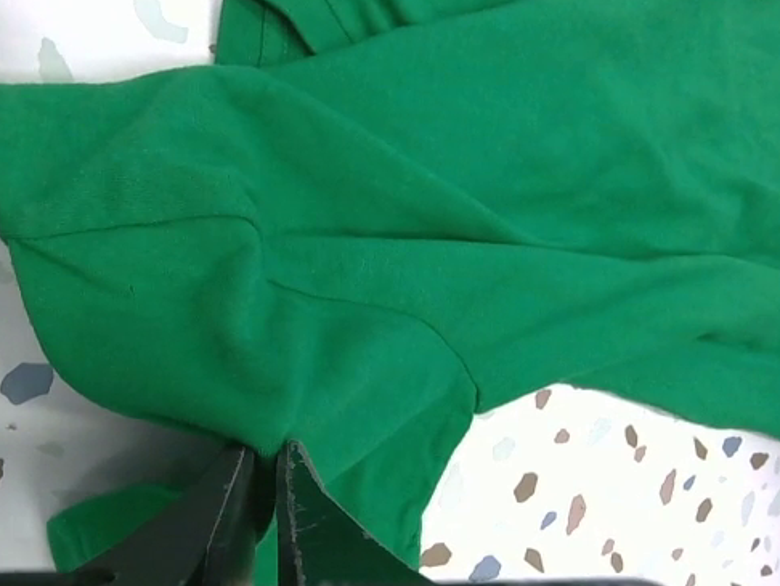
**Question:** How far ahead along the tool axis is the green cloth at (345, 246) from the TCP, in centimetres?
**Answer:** Looks like 9.3 centimetres.

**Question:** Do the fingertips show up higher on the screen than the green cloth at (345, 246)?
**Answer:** No.

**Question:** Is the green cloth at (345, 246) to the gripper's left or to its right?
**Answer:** It's right for the green cloth at (345, 246).

